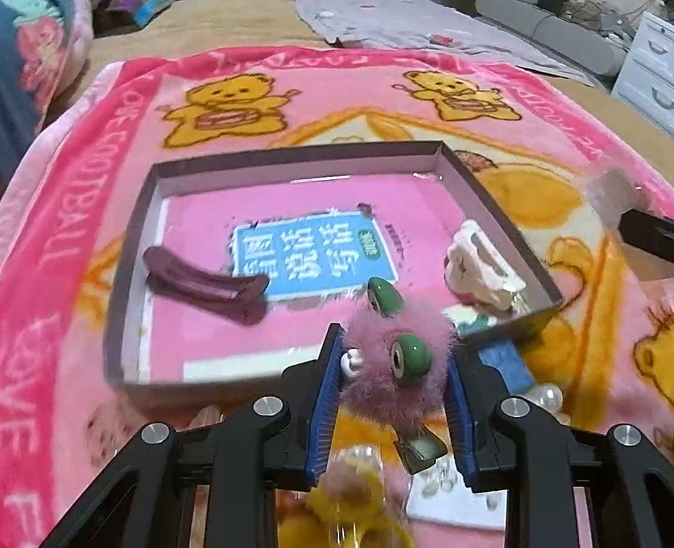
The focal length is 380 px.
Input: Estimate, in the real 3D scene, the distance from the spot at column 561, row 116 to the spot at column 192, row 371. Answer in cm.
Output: 69.8
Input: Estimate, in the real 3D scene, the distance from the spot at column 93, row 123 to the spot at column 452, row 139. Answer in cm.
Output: 50.4
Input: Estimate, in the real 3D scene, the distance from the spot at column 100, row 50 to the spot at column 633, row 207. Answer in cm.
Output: 115.9
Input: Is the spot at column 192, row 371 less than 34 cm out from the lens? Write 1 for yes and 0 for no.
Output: 1
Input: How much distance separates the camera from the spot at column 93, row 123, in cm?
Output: 42.3
